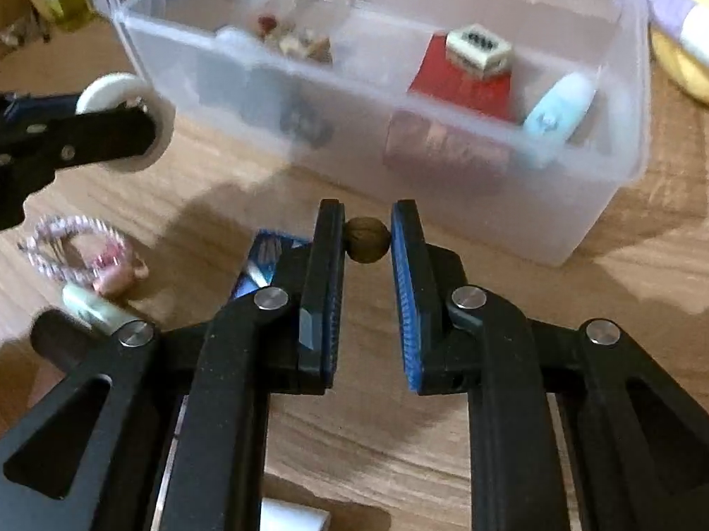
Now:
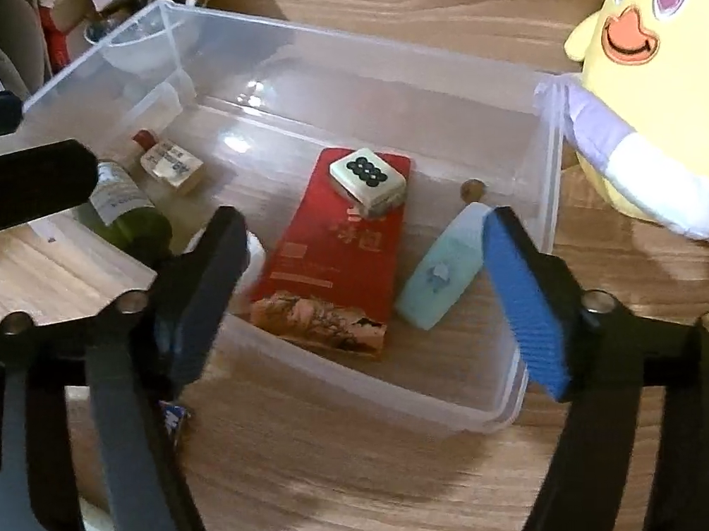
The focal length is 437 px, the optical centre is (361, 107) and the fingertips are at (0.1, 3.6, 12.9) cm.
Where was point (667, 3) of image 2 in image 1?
out of view
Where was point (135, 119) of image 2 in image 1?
[255, 9]
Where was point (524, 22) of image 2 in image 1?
out of view
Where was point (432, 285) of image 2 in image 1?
[542, 129]
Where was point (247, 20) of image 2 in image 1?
out of view
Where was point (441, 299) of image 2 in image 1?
[551, 139]
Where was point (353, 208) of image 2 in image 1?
[466, 73]
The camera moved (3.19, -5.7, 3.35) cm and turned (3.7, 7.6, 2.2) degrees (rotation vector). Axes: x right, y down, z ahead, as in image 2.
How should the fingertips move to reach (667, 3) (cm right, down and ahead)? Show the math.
Match in image 1: out of view, so can't triangulate
Depth by eye ≈ 15.5 cm
Right of the camera ≈ 13.6 cm
Down from the camera ≈ -4.6 cm
From the fingertips = (right, down, depth) - fingertips = (13.6, -4.6, 15.5) - (0.1, 3.6, 12.9) = (13.5, -8.2, 2.6) cm
Is that point where the fingertips would close? no
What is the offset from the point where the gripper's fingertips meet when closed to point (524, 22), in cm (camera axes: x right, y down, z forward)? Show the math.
Match in image 1: out of view, so can't triangulate
Depth by eye ≈ 30.3 cm
Right of the camera ≈ 12.1 cm
Down from the camera ≈ -6.3 cm
From the fingertips = (right, down, depth) - fingertips = (12.1, -6.3, 30.3) - (0.1, 3.6, 12.9) = (12.0, -9.9, 17.4) cm
Is that point where the fingertips would close? no
